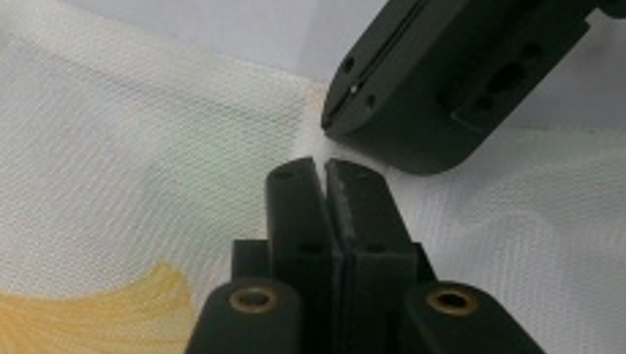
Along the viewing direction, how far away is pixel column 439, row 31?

That's 8.9cm.

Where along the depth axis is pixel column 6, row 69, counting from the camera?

Approximately 12.3cm.

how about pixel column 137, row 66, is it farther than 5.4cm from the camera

Yep

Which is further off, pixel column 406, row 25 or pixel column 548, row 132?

Pixel column 548, row 132 is further.

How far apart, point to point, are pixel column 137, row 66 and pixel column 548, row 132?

8.6cm or so.

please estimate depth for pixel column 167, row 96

It's about 12.2cm away.

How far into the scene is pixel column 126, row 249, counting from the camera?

The depth is 10.8cm.

